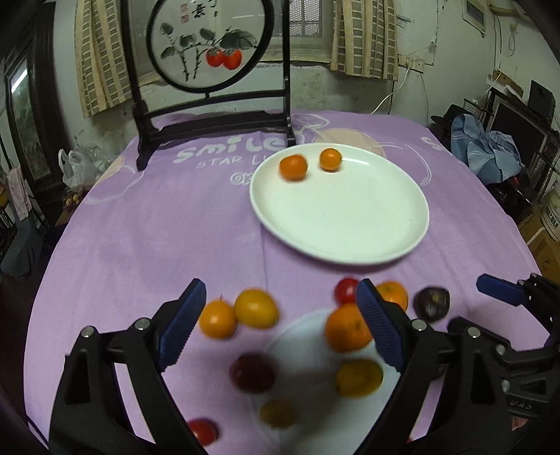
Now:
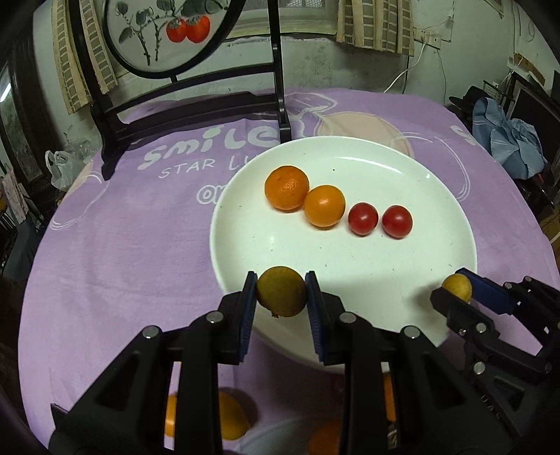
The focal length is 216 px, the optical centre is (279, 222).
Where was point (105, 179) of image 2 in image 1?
[139, 169]
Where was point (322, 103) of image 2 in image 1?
[317, 122]
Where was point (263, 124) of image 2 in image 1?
[273, 136]
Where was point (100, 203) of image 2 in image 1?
[138, 185]
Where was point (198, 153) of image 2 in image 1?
[226, 153]
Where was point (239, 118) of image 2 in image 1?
[255, 130]
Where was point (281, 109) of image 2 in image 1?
[288, 125]
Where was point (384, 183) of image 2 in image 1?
[363, 174]
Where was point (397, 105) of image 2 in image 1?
[377, 123]
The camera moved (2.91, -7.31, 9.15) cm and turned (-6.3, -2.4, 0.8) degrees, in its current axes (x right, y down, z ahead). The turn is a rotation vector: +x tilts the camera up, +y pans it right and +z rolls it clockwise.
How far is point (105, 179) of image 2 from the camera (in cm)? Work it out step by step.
In image 1: (139, 169)
Lens distortion: too large to triangulate
Depth ≈ 30.0 cm
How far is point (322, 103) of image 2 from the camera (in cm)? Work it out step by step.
In image 1: (317, 122)
Lens distortion: too large to triangulate
Depth ≈ 36.1 cm
